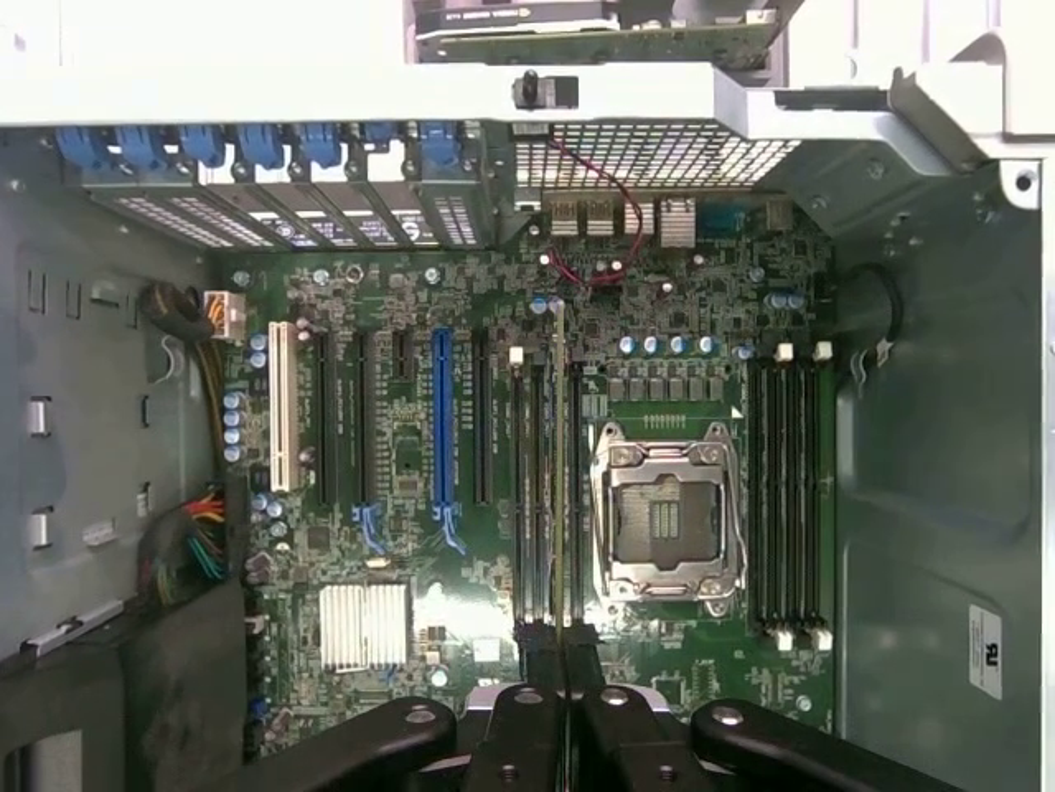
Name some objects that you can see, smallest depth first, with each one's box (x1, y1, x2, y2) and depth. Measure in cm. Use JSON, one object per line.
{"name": "multicolored cable bundle", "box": [183, 492, 226, 581], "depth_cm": 30.6}
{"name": "white expansion slot", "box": [269, 322, 300, 492], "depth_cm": 32.7}
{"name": "silver heatsink", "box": [320, 584, 409, 673], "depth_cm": 33.5}
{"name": "black RAM slot", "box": [529, 365, 547, 620], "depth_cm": 33.7}
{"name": "blue expansion slot", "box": [432, 328, 467, 554], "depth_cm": 33.7}
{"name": "black RAM slot", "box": [313, 333, 340, 507], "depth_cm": 33.7}
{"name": "black RAM slot", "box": [351, 332, 376, 505], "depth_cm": 33.8}
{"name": "black RAM slot", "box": [392, 328, 415, 381], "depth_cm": 33.8}
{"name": "black RAM slot", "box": [471, 330, 493, 503], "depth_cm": 33.9}
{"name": "black RAM slot", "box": [509, 368, 528, 624], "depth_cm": 33.9}
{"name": "black RAM slot", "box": [803, 366, 821, 624], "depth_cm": 33.9}
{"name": "black RAM slot", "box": [567, 363, 587, 620], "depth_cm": 33.9}
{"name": "black RAM slot", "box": [763, 365, 783, 627], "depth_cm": 33.9}
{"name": "green motherboard", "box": [221, 198, 836, 754], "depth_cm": 33.9}
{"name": "black RAM slot", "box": [748, 361, 770, 630], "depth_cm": 33.9}
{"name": "black RAM slot", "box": [775, 366, 793, 624], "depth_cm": 34.0}
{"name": "black RAM slot", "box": [786, 365, 806, 625], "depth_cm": 34.0}

